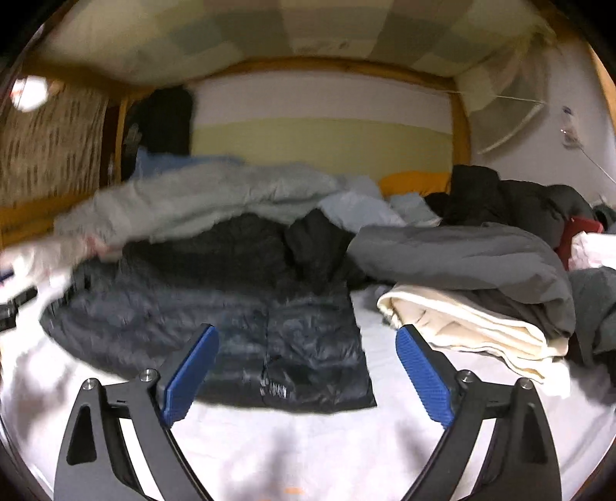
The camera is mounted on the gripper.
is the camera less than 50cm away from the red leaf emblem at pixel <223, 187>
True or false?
I can't find the red leaf emblem in this picture.
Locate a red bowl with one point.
I don't see any red bowl in this image.
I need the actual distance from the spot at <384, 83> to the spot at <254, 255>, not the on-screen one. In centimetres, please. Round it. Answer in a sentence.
It's about 115cm.
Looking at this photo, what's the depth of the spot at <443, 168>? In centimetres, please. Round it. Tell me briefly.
Close to 108cm.
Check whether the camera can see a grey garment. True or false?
True.
